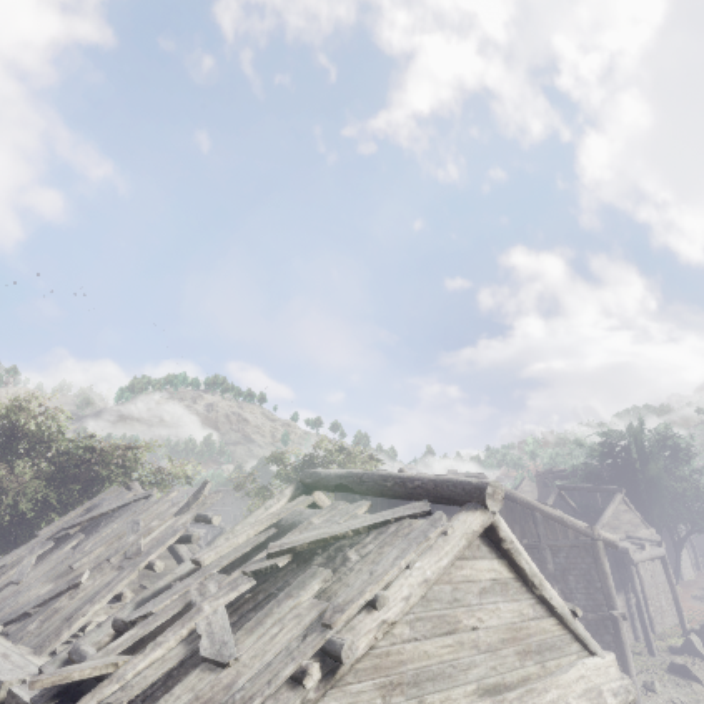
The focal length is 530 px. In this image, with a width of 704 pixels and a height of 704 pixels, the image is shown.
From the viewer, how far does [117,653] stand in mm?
7396

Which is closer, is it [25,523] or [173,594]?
[173,594]

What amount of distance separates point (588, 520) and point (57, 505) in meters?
35.4

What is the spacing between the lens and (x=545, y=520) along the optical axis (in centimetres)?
2582

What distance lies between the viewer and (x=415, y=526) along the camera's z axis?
8.04m

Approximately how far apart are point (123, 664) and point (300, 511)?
373cm

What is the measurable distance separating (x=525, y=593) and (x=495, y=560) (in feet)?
3.27

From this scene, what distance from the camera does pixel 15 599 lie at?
43.1ft

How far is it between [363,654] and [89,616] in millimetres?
6758

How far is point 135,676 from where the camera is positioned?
6713 mm

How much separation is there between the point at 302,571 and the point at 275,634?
1.40 metres

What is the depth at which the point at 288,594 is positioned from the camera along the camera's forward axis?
281 inches

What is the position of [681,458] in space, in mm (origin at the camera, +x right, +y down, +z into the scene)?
(27116, 8852, 43700)

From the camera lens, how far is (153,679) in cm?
652

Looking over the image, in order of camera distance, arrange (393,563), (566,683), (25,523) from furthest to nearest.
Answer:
1. (25,523)
2. (566,683)
3. (393,563)

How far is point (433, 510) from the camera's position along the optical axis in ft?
81.9

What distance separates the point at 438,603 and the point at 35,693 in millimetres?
5360

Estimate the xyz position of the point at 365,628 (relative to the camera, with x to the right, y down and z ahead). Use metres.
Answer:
(0.18, 3.14, 6.45)

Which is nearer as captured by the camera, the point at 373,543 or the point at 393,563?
the point at 393,563

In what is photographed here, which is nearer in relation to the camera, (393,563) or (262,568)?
(393,563)

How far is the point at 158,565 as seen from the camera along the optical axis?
11.7 m

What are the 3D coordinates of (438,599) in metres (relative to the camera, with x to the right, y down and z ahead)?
(1.19, 3.31, 7.49)

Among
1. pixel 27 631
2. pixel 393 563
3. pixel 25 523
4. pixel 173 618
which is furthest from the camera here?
pixel 25 523
